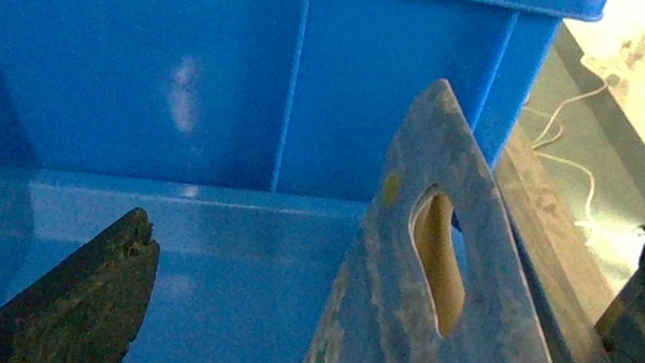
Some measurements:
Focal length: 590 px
| the flower gift bag located at column 428, row 344 side relative to gripper (left/right) | right |
| the flower gift bag located at column 428, row 344 camera range (m) | 0.150 |
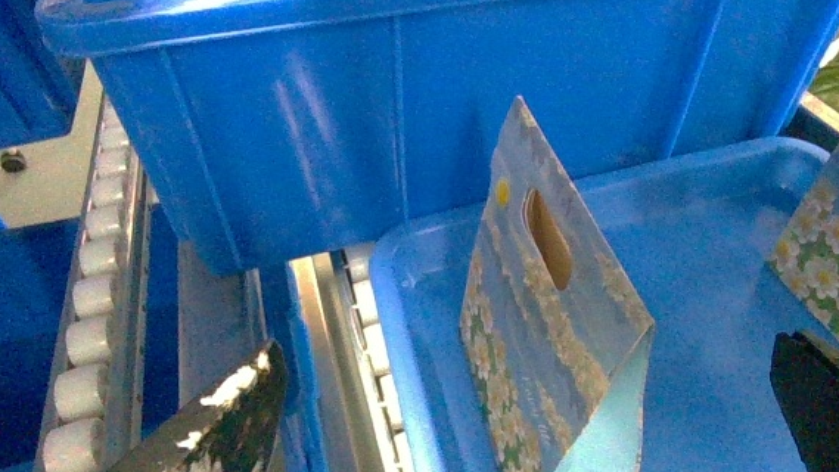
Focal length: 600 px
| the flower gift bag located at column 556, row 325 side relative to gripper (left/right) | right |
| the deep blue bin located at column 662, row 0 camera range (m) | 0.318 |
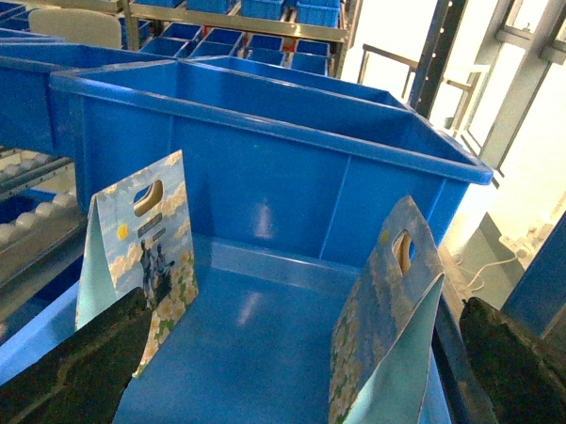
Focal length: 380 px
| the flower gift bag located at column 137, row 245 side relative to gripper (left/right) | left |
| the flower gift bag located at column 137, row 245 camera range (m) | 0.283 |
